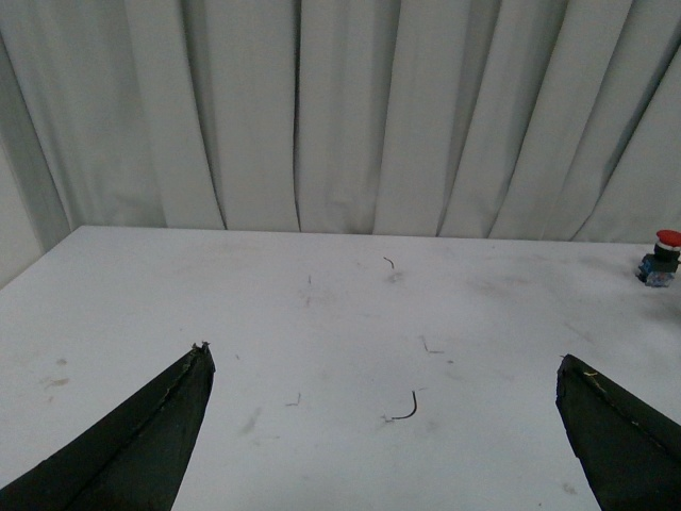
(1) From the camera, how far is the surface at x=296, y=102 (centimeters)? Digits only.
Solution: 58.1
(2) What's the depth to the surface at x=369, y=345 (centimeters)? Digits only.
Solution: 47.9
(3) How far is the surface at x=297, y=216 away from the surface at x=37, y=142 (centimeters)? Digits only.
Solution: 38.5
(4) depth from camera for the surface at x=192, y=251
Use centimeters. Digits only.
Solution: 64.0
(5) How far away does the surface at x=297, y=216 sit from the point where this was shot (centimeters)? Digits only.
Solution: 68.4
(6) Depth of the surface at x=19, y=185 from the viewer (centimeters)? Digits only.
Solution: 57.4
